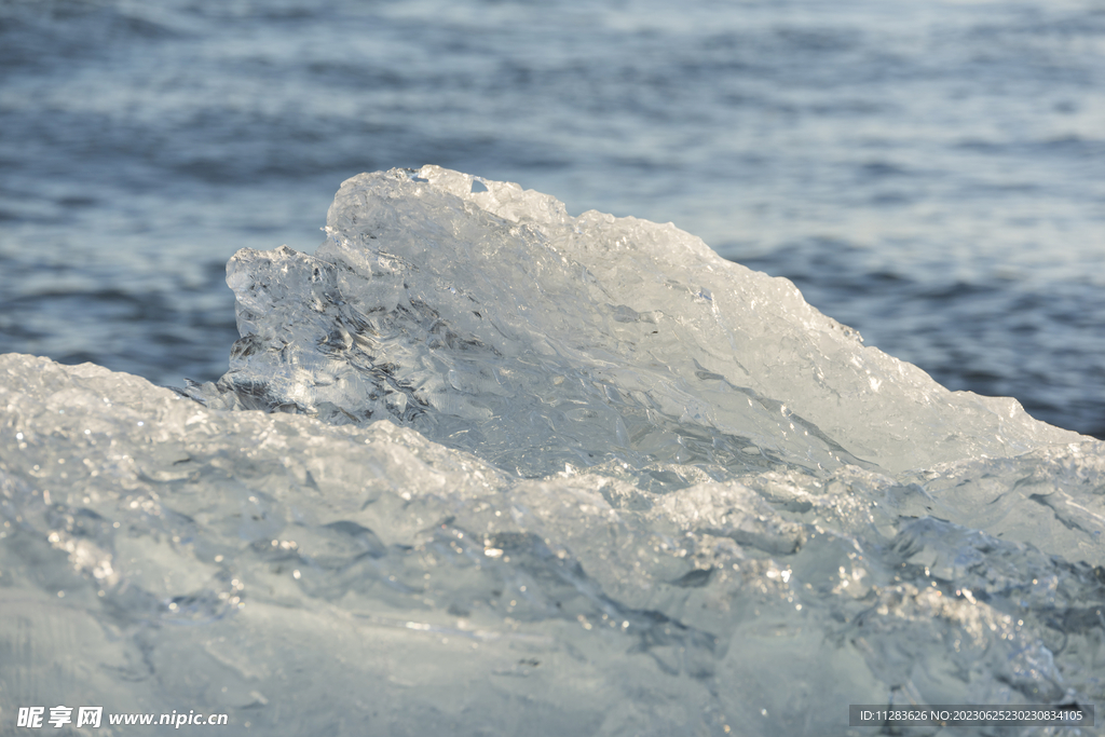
wondering how long the translucent ice chunk at 572,339 is
Answer in centimeters.
=> Around 60.0cm.
Estimate the camera's range to the translucent ice chunk at 572,339. Answer in centimeters.
=> Around 97.6cm.
